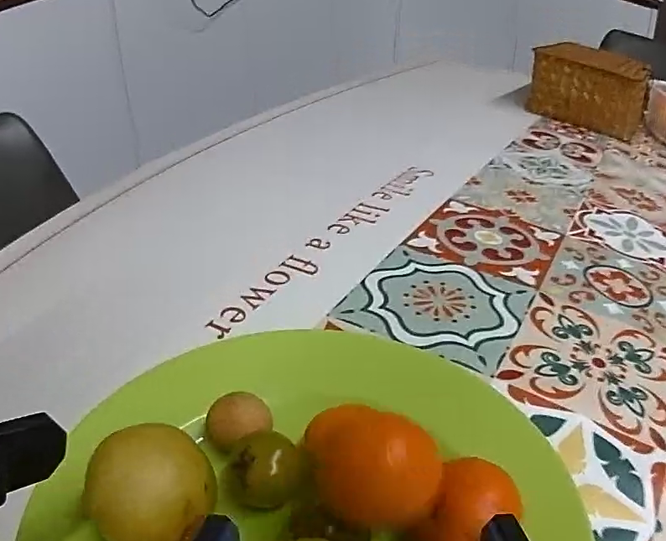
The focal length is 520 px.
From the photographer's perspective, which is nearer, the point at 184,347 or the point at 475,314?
the point at 184,347

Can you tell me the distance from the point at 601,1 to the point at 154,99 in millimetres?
1363

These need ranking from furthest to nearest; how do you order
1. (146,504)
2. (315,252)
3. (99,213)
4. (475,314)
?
(99,213), (315,252), (475,314), (146,504)

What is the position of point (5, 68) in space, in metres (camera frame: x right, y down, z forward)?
(-0.573, -0.394, 0.740)

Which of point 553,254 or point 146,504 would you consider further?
point 553,254

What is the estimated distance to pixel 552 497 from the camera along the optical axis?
0.169 metres

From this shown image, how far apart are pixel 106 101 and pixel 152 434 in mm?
977

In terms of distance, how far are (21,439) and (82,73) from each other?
98.5cm

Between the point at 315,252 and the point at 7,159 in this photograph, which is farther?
the point at 7,159

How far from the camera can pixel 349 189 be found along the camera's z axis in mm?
436

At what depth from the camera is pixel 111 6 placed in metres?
0.874

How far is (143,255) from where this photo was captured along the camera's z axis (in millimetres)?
360

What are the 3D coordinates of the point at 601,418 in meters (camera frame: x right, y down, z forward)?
(0.134, 0.068, 0.225)

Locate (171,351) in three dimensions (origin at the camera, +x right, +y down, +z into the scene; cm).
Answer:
(-8.8, 4.2, 27.1)

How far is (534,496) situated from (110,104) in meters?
1.049

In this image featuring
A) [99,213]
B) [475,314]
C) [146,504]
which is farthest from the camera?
[99,213]

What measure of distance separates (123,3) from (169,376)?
96.4 cm

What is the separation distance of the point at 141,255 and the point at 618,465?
331 mm

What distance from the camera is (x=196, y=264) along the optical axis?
13.54 inches

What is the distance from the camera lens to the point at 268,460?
6.90 inches

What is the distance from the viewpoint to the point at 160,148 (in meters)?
1.110

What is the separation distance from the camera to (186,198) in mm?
435

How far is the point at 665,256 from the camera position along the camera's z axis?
36.2 centimetres
